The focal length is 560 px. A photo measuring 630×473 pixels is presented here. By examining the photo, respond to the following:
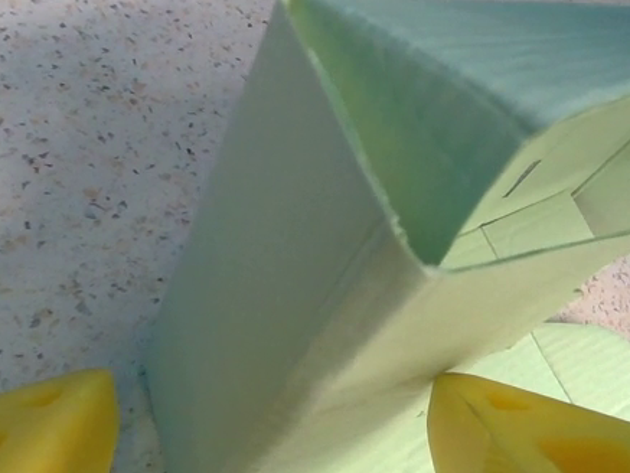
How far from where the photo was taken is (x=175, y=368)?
0.123 m

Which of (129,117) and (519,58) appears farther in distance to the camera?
(129,117)

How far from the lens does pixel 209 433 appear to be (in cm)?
10.7

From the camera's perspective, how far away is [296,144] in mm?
72

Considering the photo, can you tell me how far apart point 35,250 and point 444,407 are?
0.110 m

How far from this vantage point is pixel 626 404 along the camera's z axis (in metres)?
0.234

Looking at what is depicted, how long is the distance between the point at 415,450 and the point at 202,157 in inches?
4.43

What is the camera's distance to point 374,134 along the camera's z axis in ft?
0.207

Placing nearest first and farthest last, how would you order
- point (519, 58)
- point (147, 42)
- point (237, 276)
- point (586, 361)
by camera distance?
point (519, 58) < point (237, 276) < point (147, 42) < point (586, 361)

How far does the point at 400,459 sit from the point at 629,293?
158 mm

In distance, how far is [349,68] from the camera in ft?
0.215

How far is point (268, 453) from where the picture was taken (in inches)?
3.62

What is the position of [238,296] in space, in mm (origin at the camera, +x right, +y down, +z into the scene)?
(-12, 9, 90)

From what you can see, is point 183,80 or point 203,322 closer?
point 203,322

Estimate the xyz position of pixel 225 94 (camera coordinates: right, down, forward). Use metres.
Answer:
(-0.033, -0.052, 0.199)

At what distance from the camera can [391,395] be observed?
97 mm

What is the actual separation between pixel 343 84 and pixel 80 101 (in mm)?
129

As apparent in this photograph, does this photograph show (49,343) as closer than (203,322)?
No

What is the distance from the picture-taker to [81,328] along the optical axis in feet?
0.465

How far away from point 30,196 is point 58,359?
0.149 feet

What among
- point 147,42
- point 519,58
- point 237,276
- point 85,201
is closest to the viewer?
point 519,58

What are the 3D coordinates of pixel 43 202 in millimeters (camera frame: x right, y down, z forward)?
(-75, -9, 149)

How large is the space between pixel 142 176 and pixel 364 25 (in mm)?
120
